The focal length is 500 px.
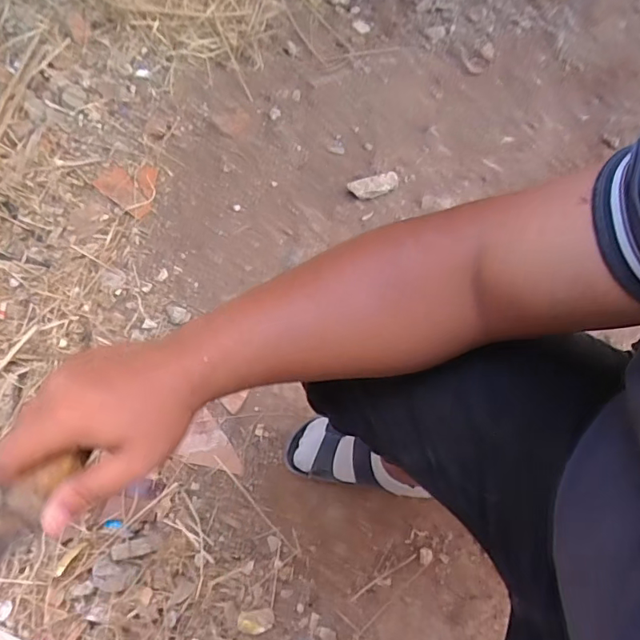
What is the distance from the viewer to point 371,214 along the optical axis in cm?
100.3

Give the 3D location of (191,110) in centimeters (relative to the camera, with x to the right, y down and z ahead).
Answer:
(-30.8, -50.4, 120.1)

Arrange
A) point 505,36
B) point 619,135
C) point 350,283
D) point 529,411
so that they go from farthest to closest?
point 505,36 > point 619,135 > point 529,411 > point 350,283

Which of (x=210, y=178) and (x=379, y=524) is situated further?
(x=210, y=178)

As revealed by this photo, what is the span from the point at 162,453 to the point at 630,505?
1.004 feet

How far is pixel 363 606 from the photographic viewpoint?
0.730 metres

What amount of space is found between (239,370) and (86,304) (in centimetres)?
72.2

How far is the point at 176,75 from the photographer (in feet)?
4.126

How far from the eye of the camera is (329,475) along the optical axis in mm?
766

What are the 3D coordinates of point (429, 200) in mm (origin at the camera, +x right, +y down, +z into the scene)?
(215, -235, 984)

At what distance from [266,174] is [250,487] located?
25.29 inches

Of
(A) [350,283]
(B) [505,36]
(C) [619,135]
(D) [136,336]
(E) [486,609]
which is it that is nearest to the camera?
(A) [350,283]

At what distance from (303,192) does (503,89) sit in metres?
0.517

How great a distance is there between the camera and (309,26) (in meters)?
1.337

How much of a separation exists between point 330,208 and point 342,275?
2.300 feet

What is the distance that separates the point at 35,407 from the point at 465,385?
31.0cm

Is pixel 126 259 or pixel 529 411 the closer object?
pixel 529 411

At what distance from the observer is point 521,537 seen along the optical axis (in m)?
0.394

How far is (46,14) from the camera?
141.1cm

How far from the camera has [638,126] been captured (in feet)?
3.564

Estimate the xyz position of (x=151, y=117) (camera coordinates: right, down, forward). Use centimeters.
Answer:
(-40.6, -48.8, 120.6)

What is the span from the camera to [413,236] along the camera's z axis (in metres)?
0.349

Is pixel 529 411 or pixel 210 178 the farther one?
pixel 210 178
